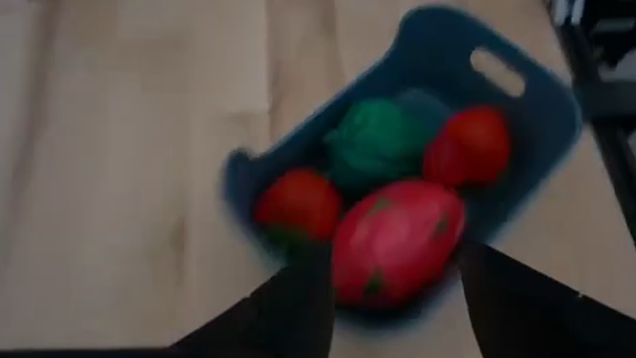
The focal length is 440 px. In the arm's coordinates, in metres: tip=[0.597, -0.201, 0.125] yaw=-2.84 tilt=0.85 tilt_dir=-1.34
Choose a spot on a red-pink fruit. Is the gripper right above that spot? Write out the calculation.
Red-pink fruit: pixel (395, 241)
Going straight down, the gripper lands at: (369, 328)
Gap right in the picture ≈ 0.008 m
Gap up in the picture ≈ 0.029 m
Picture right, in the arm's axes = (cos(yaw), sin(yaw)) = (cos(-2.84), sin(-2.84)) = (-0.955, -0.297)
Picture up, in the arm's axes = (-sin(yaw), cos(yaw)) = (0.297, -0.955)
Move = gap right * picture right + gap up * picture up = 0.008 * (-0.955, -0.297) + 0.029 * (0.297, -0.955) = (0.001, -0.030) m
New position = tip + move = (0.597, -0.201) + (0.001, -0.030) = (0.598, -0.231) m
Length of the move = sqrt(0.001^2 + (-0.030)^2) = 0.030 m
Lined up (within 0.02 m)? 0.030 >= 0.02, so no
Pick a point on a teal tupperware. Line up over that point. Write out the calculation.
Teal tupperware: pixel (538, 90)
Going straight down, the gripper lands at: (369, 328)
Gap right in the picture ≈ 0.077 m
Gap up in the picture ≈ 0.104 m
Picture right, in the arm's axes = (cos(yaw), sin(yaw)) = (cos(-2.84), sin(-2.84)) = (-0.955, -0.297)
Picture up, in the arm's axes = (-sin(yaw), cos(yaw)) = (0.297, -0.955)
Move = gap right * picture right + gap up * picture up = 0.077 * (-0.955, -0.297) + 0.104 * (0.297, -0.955) = (-0.043, -0.122) m
New position = tip + move = (0.597, -0.201) + (-0.043, -0.122) = (0.554, -0.323) m
Length of the move = sqrt((-0.043)^2 + (-0.122)^2) = 0.129 m
Lined up before moving (within 0.02 m)? 0.129 >= 0.02, so no
